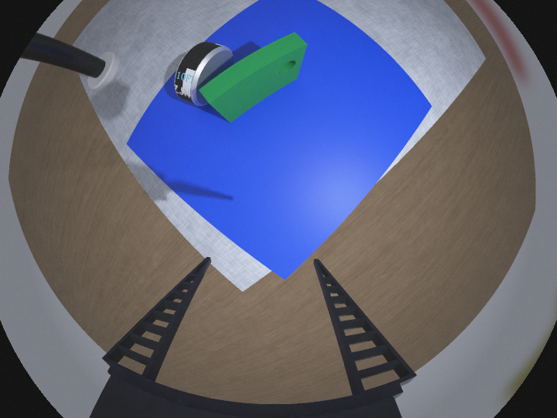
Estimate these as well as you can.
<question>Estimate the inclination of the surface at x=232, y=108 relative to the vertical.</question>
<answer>Approximately 0 degrees.</answer>
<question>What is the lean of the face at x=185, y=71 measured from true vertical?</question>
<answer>Approximately 67 degrees.</answer>
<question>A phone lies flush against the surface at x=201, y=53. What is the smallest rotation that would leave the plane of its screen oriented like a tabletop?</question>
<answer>Approximately 12 degrees.</answer>
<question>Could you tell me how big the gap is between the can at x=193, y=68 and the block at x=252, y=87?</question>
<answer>Approximately 1.7 cm.</answer>
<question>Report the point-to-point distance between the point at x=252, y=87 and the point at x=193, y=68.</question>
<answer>Approximately 7.0 cm.</answer>
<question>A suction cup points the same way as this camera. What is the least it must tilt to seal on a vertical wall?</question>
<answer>Approximately 76 degrees.</answer>
